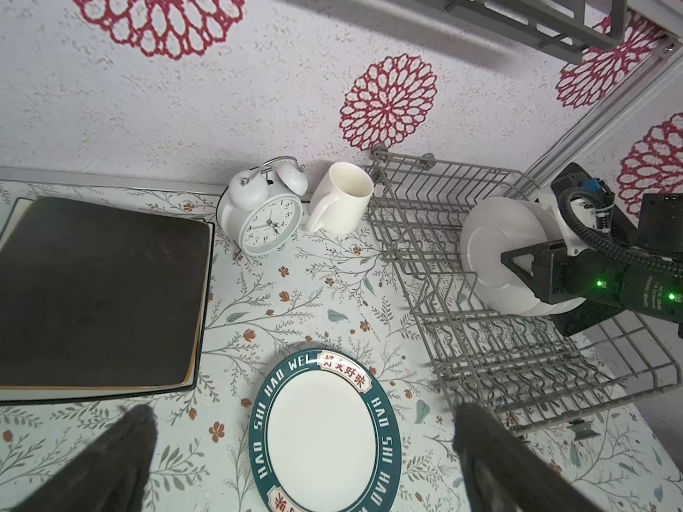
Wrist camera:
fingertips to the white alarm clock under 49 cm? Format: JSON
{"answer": true}
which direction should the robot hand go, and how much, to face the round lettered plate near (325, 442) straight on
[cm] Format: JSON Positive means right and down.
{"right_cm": 1.1, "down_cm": 25.7}
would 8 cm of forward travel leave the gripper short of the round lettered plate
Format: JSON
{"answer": true}
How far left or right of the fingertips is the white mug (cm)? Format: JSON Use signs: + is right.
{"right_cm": 3.9}
